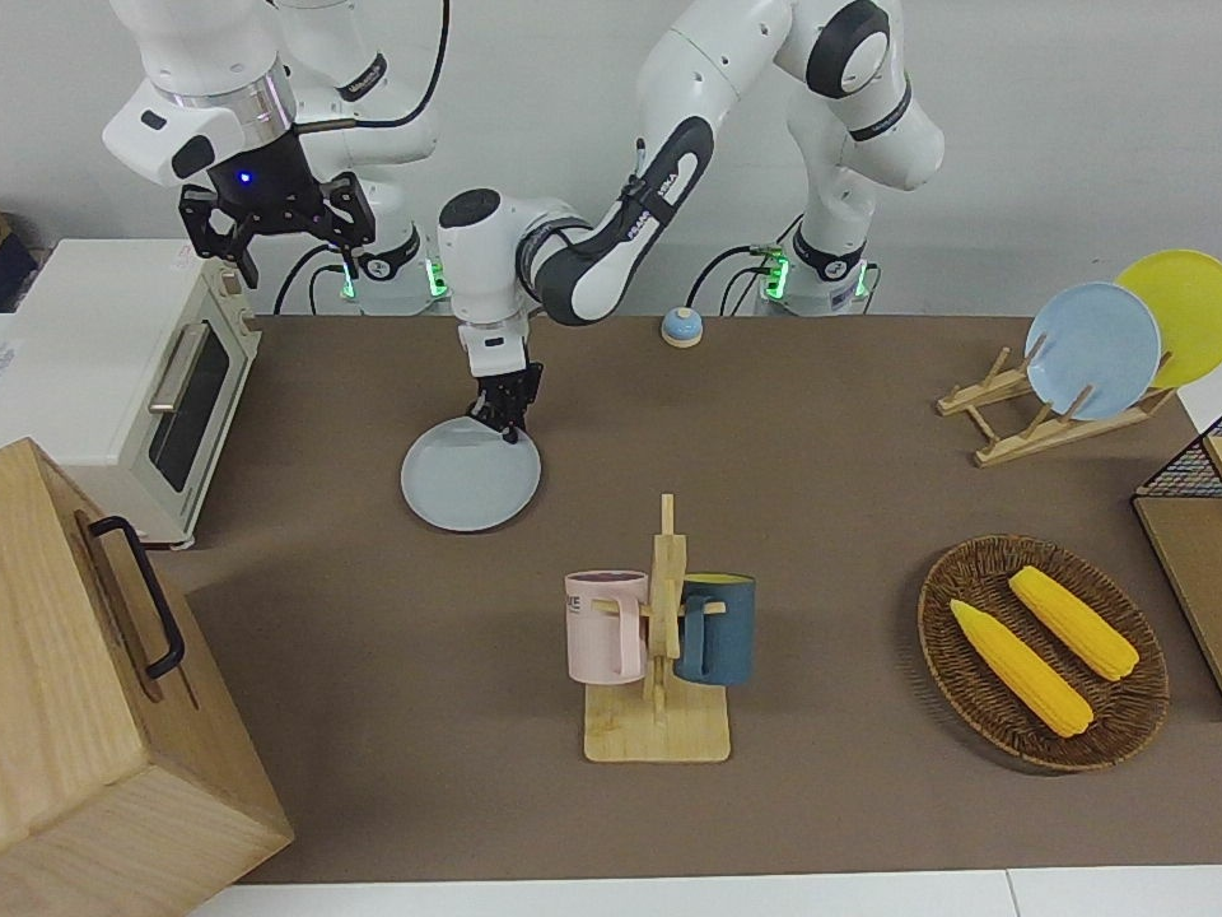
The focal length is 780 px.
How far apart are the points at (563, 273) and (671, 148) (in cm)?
17.0
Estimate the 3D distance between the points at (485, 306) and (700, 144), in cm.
29.5
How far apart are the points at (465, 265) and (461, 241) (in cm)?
2.8
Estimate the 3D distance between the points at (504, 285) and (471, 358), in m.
0.093
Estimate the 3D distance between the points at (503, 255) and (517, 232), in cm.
3.6
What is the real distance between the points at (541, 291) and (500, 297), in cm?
7.0
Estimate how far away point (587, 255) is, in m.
0.822
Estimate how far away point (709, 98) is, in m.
0.824
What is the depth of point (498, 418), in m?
1.060
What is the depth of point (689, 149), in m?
0.816
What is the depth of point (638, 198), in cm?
81.6
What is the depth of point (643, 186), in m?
0.814
